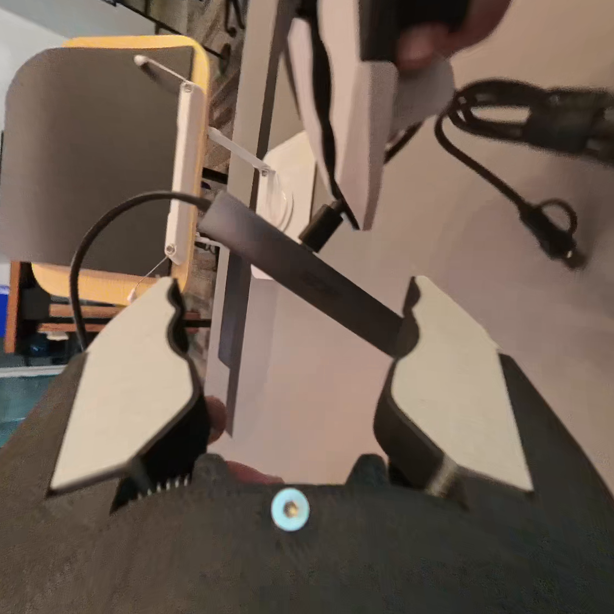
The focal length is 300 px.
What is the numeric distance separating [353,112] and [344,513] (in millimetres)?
127

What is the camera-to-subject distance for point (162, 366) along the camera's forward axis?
79 millimetres

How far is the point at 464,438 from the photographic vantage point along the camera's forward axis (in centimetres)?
6.6

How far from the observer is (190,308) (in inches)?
125.84

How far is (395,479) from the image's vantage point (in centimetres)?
28.3

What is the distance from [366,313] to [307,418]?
30.4cm

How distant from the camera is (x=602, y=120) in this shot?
0.195 meters

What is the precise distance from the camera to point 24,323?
4.535 feet

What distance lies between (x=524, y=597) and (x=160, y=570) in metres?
0.049

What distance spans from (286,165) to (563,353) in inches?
16.97

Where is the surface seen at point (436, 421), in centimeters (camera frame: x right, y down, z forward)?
(2.8, 2.5, 6.9)

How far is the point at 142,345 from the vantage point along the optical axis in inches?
3.34

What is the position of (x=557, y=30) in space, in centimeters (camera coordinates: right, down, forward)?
(17.5, -19.4, 21.6)

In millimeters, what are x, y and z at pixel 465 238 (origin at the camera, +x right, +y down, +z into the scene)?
(132, -58, 260)

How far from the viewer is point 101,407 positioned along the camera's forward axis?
0.223 feet

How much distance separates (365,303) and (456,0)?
0.118 meters

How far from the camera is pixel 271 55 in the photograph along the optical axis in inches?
21.85

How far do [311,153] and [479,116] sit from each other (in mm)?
240
